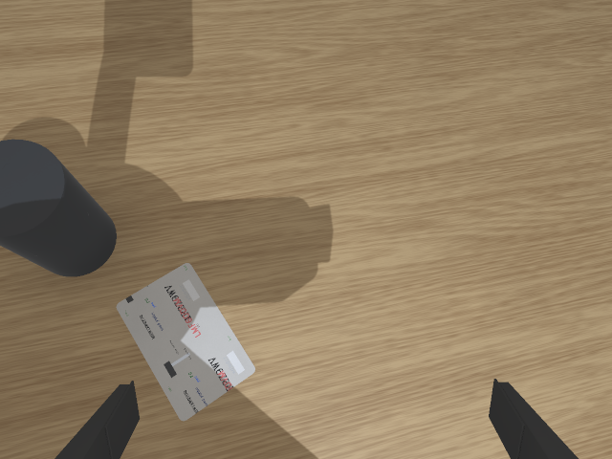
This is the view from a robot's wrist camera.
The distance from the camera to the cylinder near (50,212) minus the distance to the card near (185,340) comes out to -7.3 centimeters.
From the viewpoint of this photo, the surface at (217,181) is 32.4 centimeters away.
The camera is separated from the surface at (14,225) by 21.0 centimeters.
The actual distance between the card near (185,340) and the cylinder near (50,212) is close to 11.7 centimeters.
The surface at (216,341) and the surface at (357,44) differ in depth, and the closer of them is the surface at (216,341).
